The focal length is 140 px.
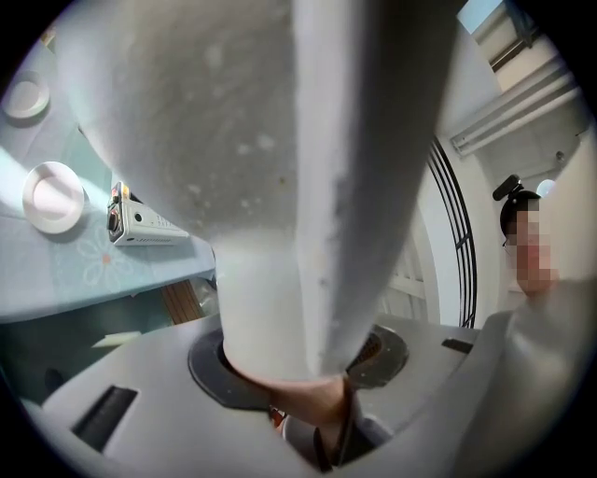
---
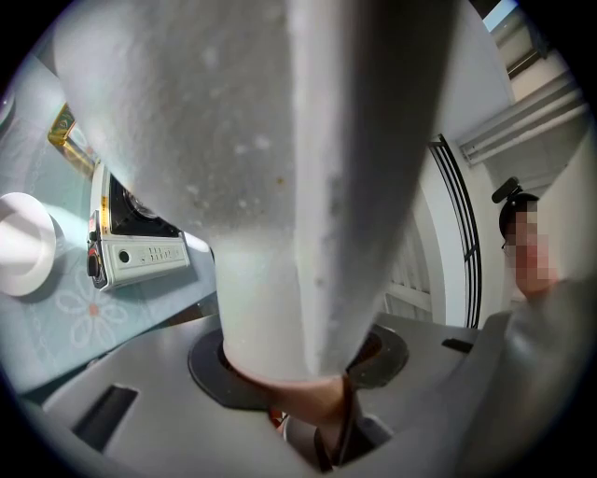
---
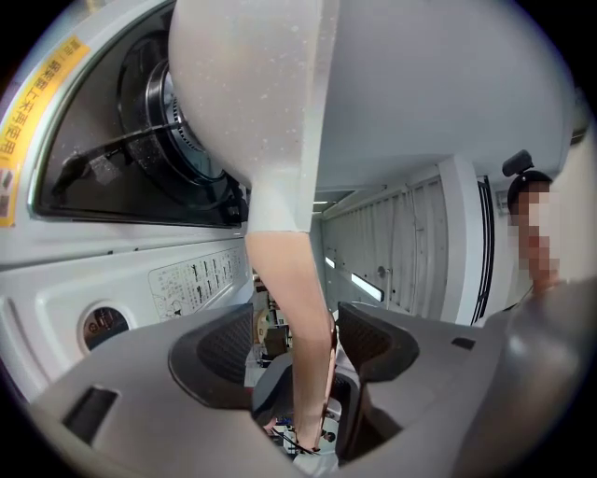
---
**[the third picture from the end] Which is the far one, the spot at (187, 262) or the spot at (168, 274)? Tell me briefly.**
The spot at (187, 262) is further.

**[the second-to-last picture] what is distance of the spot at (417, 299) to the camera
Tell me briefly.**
Approximately 63 inches.

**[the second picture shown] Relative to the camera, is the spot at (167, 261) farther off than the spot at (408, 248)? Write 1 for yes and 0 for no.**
0

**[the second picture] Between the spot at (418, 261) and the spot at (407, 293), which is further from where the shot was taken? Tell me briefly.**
The spot at (407, 293) is further away.

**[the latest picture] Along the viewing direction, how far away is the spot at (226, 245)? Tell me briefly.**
It's roughly 6 inches from the lens.

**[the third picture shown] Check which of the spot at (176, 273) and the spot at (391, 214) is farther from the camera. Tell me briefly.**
It's the spot at (391, 214).

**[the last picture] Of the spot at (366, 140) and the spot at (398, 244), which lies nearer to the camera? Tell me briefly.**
The spot at (366, 140).

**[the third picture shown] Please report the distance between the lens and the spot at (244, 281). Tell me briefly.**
8 inches, roughly.

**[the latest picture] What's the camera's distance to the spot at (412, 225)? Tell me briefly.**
Estimated at 65 inches.

